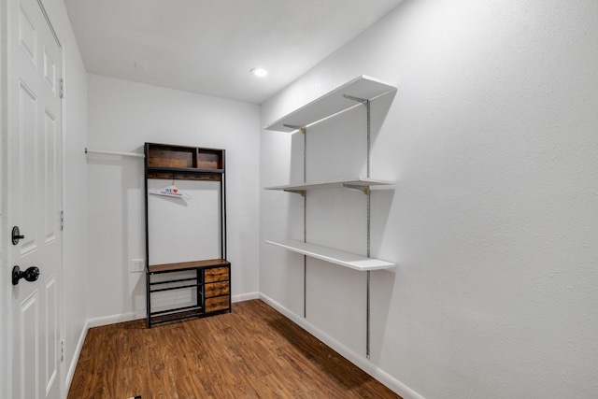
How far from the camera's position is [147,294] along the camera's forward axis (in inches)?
122

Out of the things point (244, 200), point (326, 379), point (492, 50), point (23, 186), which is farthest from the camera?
point (244, 200)

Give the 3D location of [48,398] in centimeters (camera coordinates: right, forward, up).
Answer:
(-129, 160, -102)

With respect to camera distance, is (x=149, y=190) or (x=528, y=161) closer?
(x=528, y=161)

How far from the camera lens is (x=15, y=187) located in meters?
1.17

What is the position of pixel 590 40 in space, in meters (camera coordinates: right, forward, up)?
(1.13, 1.21, 0.62)

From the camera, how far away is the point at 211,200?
3699 mm

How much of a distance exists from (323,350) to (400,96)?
2.08m

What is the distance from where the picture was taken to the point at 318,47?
2590mm

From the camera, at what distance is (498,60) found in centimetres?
151

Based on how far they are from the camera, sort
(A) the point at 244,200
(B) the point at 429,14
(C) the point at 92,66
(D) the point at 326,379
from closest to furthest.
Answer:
(B) the point at 429,14 → (D) the point at 326,379 → (C) the point at 92,66 → (A) the point at 244,200

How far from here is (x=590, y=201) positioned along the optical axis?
47.5 inches

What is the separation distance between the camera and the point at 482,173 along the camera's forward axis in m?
1.57

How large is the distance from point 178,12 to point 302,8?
2.80 feet

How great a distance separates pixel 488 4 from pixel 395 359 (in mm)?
2114

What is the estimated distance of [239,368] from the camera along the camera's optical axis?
236 centimetres

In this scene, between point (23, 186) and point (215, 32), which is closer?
point (23, 186)

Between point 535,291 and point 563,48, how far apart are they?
1032 mm

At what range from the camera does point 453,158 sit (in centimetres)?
171

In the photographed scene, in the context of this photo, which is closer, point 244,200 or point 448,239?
point 448,239

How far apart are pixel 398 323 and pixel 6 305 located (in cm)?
197

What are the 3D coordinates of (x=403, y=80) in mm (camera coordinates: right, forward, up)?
(677, 2016, 771)

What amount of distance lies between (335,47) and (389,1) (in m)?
0.64
